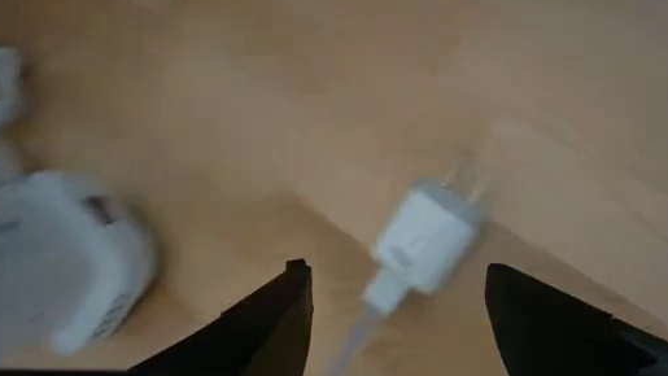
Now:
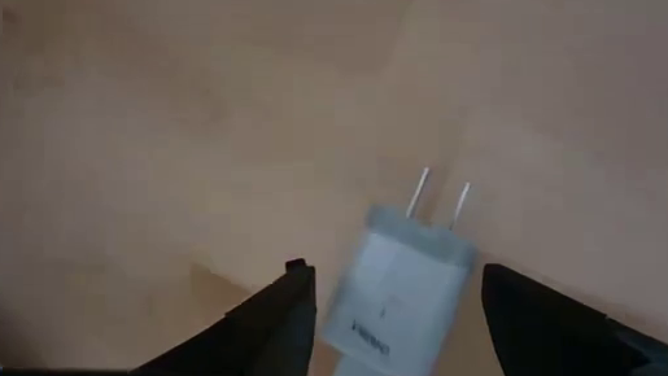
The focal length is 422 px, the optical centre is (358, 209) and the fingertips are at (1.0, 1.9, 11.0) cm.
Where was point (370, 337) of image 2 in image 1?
[402, 257]
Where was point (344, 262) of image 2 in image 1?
[391, 205]
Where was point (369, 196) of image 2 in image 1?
[416, 164]
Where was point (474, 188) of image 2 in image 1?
[493, 174]
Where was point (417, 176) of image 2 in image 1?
[453, 158]
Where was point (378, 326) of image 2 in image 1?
[408, 251]
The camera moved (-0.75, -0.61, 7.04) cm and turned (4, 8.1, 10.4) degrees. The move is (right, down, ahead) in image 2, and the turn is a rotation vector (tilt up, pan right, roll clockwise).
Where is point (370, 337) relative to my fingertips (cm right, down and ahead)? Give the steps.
Match in image 1: (402, 257)
Lens distortion: small
Without the rotation = (402, 257) rotated by (-4, -8.1, -10.4) degrees = (353, 283)
Disparity in y = 283 - 337 = -54 px
Pixels from centre = 283 - 209 = 74 px
Depth = (focal length × move down - pixels from centre × move ahead) / disparity = (422 × (-0.61) - 74 × 7.04) / (-54) = (-257.42 - 520.96) / (-54) = -778.38 / (-54) = 14.4 cm
Right of the camera = (x - centre x) × depth / focal length = (370 - 358) × 14.4 / 422 = 0.4 cm
Down from the camera = (y - centre y) × depth / focal length = (337 - 209) × 14.4 / 422 = 4.4 cm
From the fingertips = (right, down, depth) - fingertips = (0.4, 4.4, 14.4) - (1.0, 1.9, 11.0) = (-0.6, 2.5, 3.4) cm
Would the fingertips close on that exact spot? no
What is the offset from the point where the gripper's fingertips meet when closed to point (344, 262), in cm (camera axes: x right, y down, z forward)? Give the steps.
Match in image 1: (391, 205)
Lens distortion: small
Without the rotation = (391, 205) rotated by (-4, -8.1, -10.4) degrees = (333, 234)
Disparity in y = 234 - 262 = -28 px
Pixels from centre = 234 - 209 = 25 px
Depth = (focal length × move down - pixels from centre × move ahead) / disparity = (422 × (-0.61) - 25 × 7.04) / (-28) = (-257.42 - 176) / (-28) = -433.42 / (-28) = 15.5 cm
Right of the camera = (x - centre x) × depth / focal length = (344 - 358) × 15.5 / 422 = -0.5 cm
Down from the camera = (y - centre y) × depth / focal length = (262 - 209) × 15.5 / 422 = 1.9 cm
From the fingertips = (right, down, depth) - fingertips = (-0.5, 1.9, 15.5) - (1.0, 1.9, 11.0) = (-1.5, 0.0, 4.5) cm
Would the fingertips close on that exact spot? no
